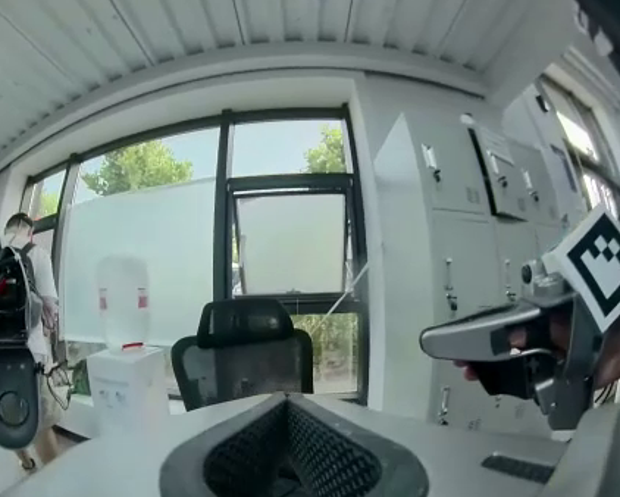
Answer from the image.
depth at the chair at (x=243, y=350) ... 69 centimeters
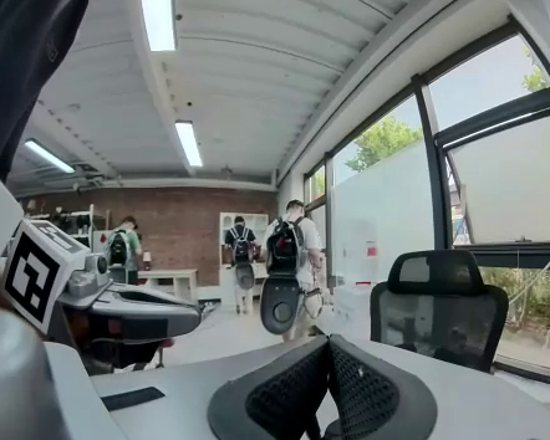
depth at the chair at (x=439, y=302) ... 44 centimeters
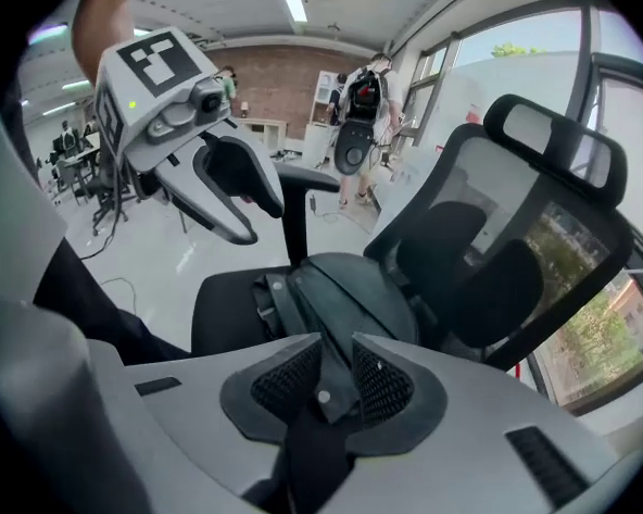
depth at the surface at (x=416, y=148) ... 72 centimeters
